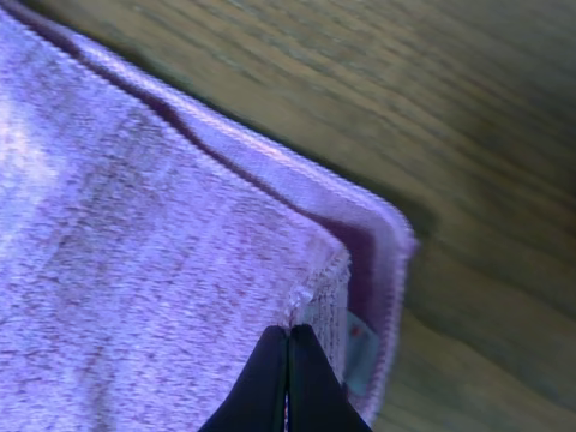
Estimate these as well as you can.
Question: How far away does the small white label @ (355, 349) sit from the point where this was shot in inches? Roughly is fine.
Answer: 5 in

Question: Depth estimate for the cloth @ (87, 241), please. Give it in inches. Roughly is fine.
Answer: 5 in

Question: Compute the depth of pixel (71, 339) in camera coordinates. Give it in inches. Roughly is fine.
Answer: 5 in

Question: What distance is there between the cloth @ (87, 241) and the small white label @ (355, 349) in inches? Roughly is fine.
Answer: 4 in

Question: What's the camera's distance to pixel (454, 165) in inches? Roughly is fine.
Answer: 6 in

